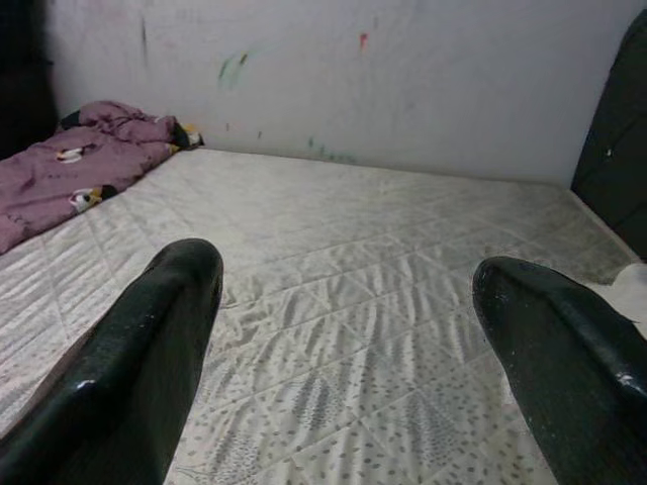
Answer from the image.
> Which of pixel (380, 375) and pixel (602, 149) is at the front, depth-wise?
pixel (380, 375)
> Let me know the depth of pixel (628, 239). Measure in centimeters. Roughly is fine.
94
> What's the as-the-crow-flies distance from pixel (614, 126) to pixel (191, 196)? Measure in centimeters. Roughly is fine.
113
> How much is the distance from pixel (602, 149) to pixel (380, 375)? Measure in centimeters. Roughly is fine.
97
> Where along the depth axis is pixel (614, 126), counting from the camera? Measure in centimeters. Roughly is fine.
106
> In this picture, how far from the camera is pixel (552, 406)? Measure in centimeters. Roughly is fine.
7
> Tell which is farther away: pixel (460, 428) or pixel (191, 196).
pixel (191, 196)
